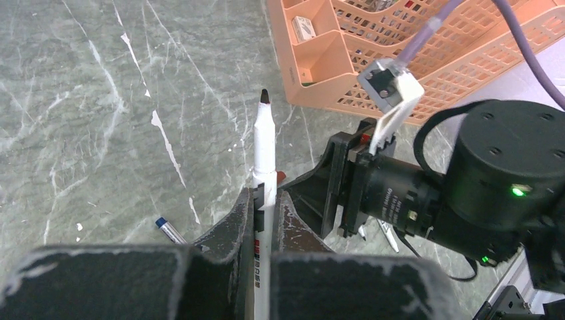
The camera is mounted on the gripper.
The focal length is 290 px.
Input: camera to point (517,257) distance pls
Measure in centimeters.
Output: 56.1 cm
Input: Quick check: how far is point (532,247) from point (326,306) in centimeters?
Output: 23.0 cm
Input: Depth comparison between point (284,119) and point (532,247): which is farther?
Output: point (284,119)
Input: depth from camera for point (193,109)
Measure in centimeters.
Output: 36.2 cm
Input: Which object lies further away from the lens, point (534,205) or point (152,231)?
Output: point (152,231)
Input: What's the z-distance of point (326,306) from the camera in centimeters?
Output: 3.1 cm
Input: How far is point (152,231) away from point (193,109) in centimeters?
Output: 15.7 cm
